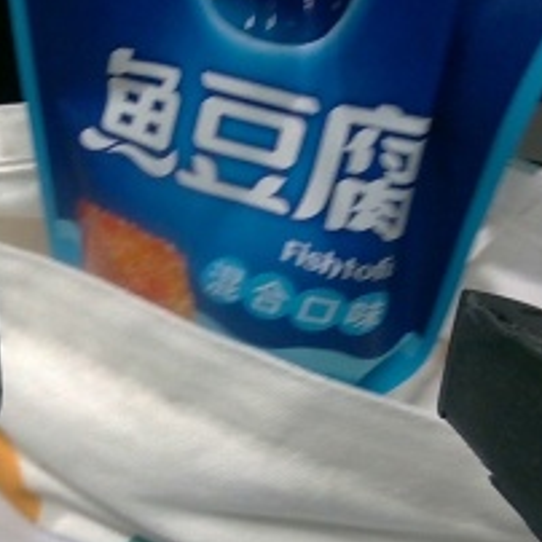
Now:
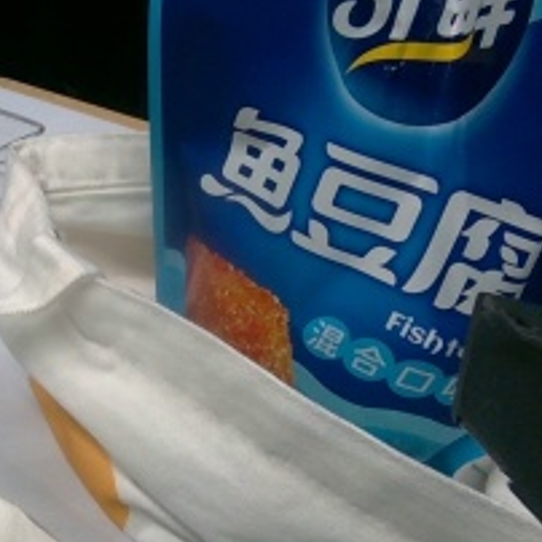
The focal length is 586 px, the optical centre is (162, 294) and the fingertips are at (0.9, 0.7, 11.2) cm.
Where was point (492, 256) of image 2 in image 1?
[375, 165]
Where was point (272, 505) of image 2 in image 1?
[181, 455]
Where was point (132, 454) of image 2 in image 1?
[30, 427]
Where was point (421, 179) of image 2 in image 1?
[301, 101]
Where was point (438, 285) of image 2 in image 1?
[328, 206]
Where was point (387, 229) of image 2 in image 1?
[273, 157]
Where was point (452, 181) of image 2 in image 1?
[330, 96]
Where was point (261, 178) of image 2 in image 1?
[142, 122]
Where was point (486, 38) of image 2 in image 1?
out of view
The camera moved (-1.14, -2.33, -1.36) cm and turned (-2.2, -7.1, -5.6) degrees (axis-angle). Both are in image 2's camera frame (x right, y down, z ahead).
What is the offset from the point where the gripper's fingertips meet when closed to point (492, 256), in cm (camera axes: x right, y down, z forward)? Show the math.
Same point in image 1: (375, 165)
Lens distortion: small
With the camera's turn undone = (375, 165) rotated by (2.2, 7.1, 5.6) degrees = (478, 160)
Parallax in y = 160 − 256 = -96 px
Pixels from centre = 160 − 294 = -134 px
Depth = (focal length × move down − pixels from centre × move ahead) ÷ parallax = (586 × (-2.33) − (-134) × (-1.36)) ÷ (-96) = (-1365.38 − 182.24) ÷ (-96) = -1547.62 ÷ (-96) = 16.1 cm
Right of the camera = (x − centre x) × depth ÷ focal length = (492 − 162) × 16.1 ÷ 586 = 9.1 cm
Down from the camera = (y − centre y) × depth ÷ focal length = (256 − 294) × 16.1 ÷ 586 = -1.0 cm
Offset = (right, down, depth) − fingertips = (9.1, -1.0, 16.1) − (0.9, 0.7, 11.2) = (8.2, -1.7, 4.9) cm
Would the fingertips close on that exact spot? no
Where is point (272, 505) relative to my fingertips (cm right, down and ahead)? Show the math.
Same point in image 1: (181, 455)
Lens distortion: small
With the camera's turn undone = (181, 455) rotated by (2.2, 7.1, 5.6) degrees = (239, 437)
Parallax in y = 437 − 505 = -68 px
Pixels from centre = 437 − 294 = 143 px
Depth = (focal length × move down − pixels from centre × move ahead) ÷ parallax = (586 × (-2.33) − 143 × (-1.36)) ÷ (-68) = (-1365.38 − (-194.48)) ÷ (-68) = -1170.9 ÷ (-68) = 17.2 cm
Right of the camera = (x − centre x) × depth ÷ focal length = (272 − 162) × 17.2 ÷ 586 = 3.2 cm
Down from the camera = (y − centre y) × depth ÷ focal length = (505 − 294) × 17.2 ÷ 586 = 6.2 cm
Offset = (right, down, depth) − fingertips = (3.2, 6.2, 17.2) − (0.9, 0.7, 11.2) = (2.3, 5.5, 6.0) cm
Would the fingertips close on that exact spot? no
